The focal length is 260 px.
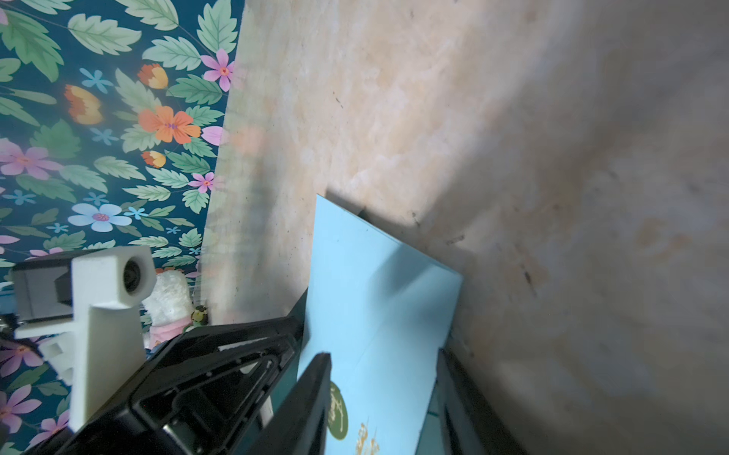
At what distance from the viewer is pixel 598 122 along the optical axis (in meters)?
0.065

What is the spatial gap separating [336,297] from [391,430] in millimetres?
67

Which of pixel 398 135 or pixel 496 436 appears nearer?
pixel 496 436

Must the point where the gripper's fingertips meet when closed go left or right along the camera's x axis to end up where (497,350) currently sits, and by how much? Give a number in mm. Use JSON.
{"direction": "right", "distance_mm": 40}

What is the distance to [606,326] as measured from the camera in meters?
0.064

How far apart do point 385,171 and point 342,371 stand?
0.353ft

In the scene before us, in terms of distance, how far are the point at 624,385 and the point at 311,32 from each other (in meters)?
0.241

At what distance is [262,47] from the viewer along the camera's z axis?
0.286 metres

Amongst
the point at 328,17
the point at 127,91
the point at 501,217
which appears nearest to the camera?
the point at 501,217

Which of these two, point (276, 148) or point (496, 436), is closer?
point (496, 436)

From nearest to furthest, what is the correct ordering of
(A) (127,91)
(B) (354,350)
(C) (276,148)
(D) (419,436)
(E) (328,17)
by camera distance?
1. (D) (419,436)
2. (B) (354,350)
3. (E) (328,17)
4. (C) (276,148)
5. (A) (127,91)

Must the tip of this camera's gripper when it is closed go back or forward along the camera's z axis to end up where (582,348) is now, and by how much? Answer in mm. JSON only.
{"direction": "back", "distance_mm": 28}

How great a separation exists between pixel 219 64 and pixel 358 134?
0.407m

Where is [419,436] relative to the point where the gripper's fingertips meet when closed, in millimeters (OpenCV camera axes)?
(18, 32, 10)

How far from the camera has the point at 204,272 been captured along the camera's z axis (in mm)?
659

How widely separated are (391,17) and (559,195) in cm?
11.0

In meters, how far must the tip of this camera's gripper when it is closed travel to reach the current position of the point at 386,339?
0.025

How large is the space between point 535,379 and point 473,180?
0.200 feet

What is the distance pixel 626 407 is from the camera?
0.061 metres

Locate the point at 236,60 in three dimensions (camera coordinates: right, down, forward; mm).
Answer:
(-211, -232, 390)

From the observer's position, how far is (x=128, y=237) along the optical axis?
0.613m

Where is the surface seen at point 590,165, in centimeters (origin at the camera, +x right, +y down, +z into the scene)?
(5.6, -1.4, 6.6)

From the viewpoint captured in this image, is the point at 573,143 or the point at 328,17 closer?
the point at 573,143

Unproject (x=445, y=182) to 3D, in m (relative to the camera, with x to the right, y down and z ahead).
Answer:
(0.028, -0.014, 0.100)

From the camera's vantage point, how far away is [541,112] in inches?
2.95

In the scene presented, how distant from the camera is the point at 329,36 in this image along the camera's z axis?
171 millimetres

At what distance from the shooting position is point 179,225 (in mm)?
639
